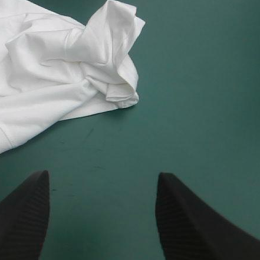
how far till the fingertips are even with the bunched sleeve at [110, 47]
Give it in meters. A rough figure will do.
0.24
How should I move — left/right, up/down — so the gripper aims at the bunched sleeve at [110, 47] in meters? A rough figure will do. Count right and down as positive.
(+0.01, -0.03)
